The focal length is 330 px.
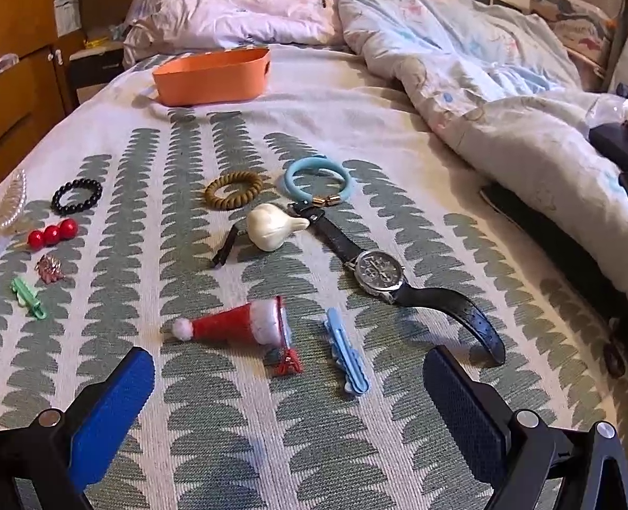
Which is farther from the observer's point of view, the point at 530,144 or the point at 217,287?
the point at 530,144

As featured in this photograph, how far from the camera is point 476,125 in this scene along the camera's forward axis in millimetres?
362

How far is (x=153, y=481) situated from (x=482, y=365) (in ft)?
0.691

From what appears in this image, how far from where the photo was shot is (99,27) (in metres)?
1.215

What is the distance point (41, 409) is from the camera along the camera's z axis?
5.42 inches

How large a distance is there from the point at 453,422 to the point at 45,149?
588mm

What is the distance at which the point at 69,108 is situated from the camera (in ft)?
4.137

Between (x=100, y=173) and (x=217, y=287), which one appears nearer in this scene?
(x=217, y=287)

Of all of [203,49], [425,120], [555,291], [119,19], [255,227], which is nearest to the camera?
[255,227]

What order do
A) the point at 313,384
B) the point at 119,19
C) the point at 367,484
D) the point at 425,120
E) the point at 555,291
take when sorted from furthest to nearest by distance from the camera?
the point at 119,19
the point at 425,120
the point at 555,291
the point at 313,384
the point at 367,484

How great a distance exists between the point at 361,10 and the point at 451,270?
0.986 metres

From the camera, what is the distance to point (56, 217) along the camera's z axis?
272mm

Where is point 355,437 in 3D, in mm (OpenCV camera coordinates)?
(24, 100, 160)

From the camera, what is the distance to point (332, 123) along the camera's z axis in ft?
1.411

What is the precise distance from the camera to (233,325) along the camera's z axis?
0.604 ft

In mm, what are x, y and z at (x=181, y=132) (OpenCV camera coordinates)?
(-187, -177, 420)

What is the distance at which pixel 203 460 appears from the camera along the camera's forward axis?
14.4 centimetres

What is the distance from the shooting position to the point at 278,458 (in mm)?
149

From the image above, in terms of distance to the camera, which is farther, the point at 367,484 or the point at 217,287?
the point at 217,287

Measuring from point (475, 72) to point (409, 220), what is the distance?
1.359 ft

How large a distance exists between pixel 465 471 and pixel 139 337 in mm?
220

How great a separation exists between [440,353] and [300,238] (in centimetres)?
16.4

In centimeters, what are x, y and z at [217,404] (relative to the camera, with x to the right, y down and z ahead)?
(-5.4, 8.5, 16.7)
